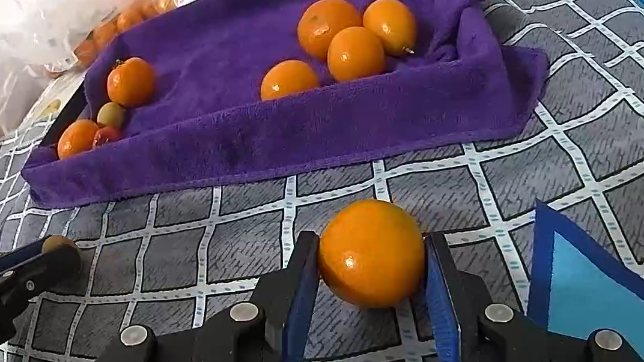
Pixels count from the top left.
<question>narrower than 20 millimetres, the orange at (371, 252)? True or false?</question>
<answer>False.</answer>
